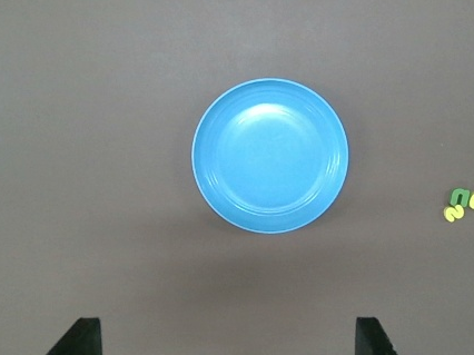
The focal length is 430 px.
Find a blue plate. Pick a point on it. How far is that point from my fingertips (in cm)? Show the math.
Where the fingertips would meet: at (230, 327), depth: about 16.4 cm
Blue plate: at (269, 147), depth: about 56.4 cm
Forward = object depth - fingertip depth = 56.4 - 16.4 = 40.0 cm
Right of the fingertips: about 2.7 cm
Down from the fingertips: about -8.4 cm
Distance = sqrt(forward^2 + right^2 + down^2) = sqrt(40.0^2 + 2.7^2 + (-8.4)^2) = 41.0 cm
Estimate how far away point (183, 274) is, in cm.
59.0
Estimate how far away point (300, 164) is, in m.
0.565
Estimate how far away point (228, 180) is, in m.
0.567
